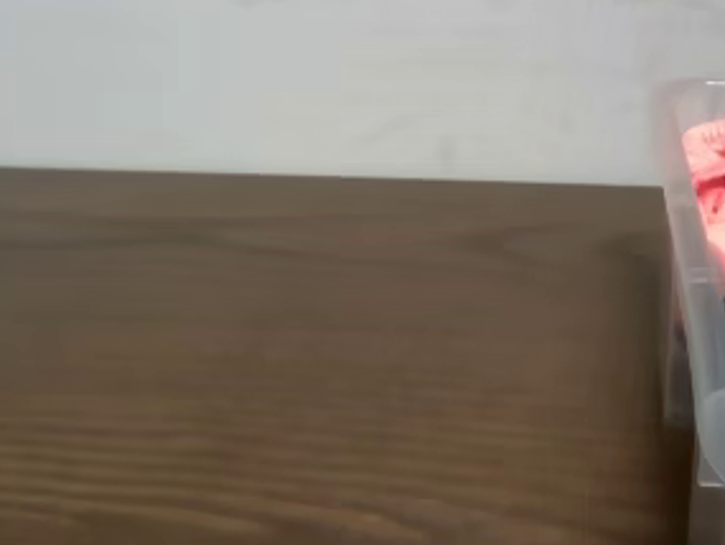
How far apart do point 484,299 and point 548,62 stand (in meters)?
0.20

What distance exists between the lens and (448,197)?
0.60m

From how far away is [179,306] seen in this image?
491 millimetres

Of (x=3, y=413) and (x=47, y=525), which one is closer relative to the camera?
(x=47, y=525)

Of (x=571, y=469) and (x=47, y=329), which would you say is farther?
(x=47, y=329)

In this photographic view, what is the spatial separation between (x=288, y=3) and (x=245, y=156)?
121mm

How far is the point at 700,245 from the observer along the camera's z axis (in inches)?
9.07

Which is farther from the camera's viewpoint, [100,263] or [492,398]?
[100,263]

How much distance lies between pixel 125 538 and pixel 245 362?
0.12m

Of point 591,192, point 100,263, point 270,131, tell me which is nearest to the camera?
point 100,263

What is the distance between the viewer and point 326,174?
647 mm

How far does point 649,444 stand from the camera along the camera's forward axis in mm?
353

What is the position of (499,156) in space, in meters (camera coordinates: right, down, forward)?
(0.104, -0.087, 0.614)

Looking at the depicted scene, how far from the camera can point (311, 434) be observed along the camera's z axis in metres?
0.38

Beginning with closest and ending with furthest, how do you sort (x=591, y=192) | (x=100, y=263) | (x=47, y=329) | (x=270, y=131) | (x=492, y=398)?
(x=492, y=398) → (x=47, y=329) → (x=100, y=263) → (x=591, y=192) → (x=270, y=131)

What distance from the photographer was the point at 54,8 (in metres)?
0.63

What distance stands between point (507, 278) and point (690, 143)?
0.16 meters

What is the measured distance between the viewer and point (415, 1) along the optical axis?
0.57 meters

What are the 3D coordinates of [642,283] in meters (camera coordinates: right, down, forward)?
(0.167, 0.006, 0.474)

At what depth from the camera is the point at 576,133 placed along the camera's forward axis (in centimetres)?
59.6

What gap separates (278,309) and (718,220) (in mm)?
253

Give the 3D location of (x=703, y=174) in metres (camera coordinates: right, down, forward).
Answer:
(0.148, -0.043, 0.342)

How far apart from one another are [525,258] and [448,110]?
0.15 meters
